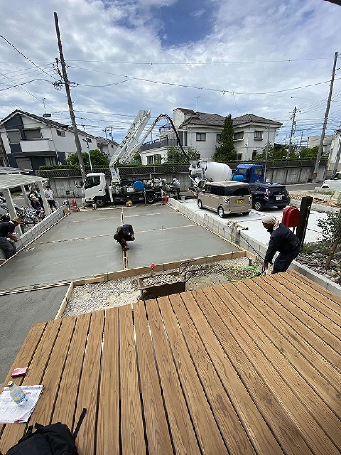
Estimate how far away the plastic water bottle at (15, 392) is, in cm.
140.1
